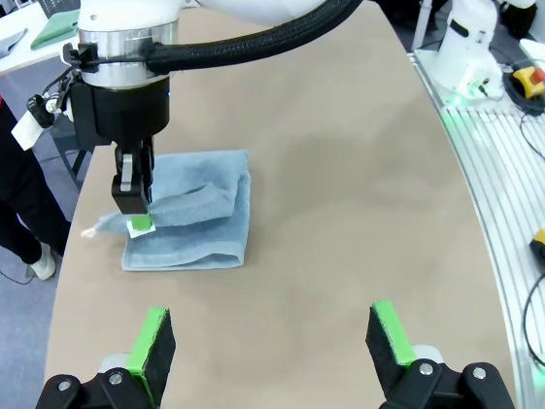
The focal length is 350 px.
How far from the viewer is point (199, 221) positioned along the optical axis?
1.493ft

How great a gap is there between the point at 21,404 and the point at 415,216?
1.620 meters

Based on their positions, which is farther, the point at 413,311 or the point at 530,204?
the point at 530,204

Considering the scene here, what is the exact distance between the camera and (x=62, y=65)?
2.318 meters

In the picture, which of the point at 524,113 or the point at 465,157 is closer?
the point at 465,157

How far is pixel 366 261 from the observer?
1.383 feet

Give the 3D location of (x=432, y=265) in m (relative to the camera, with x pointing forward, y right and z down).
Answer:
(0.414, 0.204, 0.077)

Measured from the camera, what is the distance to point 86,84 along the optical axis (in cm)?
25.8

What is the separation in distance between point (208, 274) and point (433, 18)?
281.9 cm

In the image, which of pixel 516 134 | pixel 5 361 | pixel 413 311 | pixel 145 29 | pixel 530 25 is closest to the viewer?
pixel 145 29

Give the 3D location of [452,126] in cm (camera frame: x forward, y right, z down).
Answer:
(73.3, 41.6, -18.3)

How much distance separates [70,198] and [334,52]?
5.017 ft

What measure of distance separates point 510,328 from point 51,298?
5.388ft

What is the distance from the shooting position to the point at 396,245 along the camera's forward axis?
43.1 centimetres

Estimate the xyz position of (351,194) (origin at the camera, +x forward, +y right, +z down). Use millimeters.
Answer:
(476, 108, -14)

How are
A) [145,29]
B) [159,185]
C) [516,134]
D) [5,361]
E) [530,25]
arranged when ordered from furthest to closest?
[530,25], [5,361], [516,134], [159,185], [145,29]

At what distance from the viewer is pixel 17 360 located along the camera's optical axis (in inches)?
45.23

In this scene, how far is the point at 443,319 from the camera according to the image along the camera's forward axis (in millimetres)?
375

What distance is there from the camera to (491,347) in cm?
34.9

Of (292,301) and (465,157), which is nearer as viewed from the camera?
(292,301)

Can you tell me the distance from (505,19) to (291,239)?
3487mm

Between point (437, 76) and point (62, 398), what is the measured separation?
94.2cm

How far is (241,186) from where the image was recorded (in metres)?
0.486
